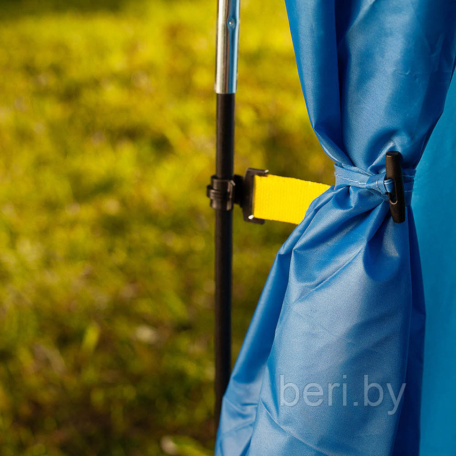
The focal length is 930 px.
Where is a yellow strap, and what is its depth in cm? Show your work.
Position in the image: (284, 197)
Endpoints: (252, 200), (329, 187)
Size in pixels = sqrt((329 - 252)**2 + (200 - 187)**2) = 78 px
Physical size ~ 4.7 cm
Depth = focal length * physical size / size in pixels = 930 * 4.7 / 78 = 56.0 cm
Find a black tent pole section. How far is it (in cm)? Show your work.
Position in the image: (222, 249)
Endpoints: (217, 424), (225, 95)
Size in pixels = sqrt((225 - 217)**2 + (424 - 95)**2) = 329 px
Physical size ~ 20.5 cm
Depth = focal length * physical size / size in pixels = 930 * 20.5 / 329 = 57.9 cm
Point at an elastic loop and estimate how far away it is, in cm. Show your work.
Position in the image: (374, 180)
Endpoints: (335, 175), (412, 187)
Size in pixels = sqrt((412 - 335)**2 + (187 - 175)**2) = 78 px
Physical size ~ 4.1 cm
Depth = focal length * physical size / size in pixels = 930 * 4.1 / 78 = 48.9 cm
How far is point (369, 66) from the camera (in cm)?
47.4
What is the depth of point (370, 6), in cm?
46.5
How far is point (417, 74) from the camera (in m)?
0.460
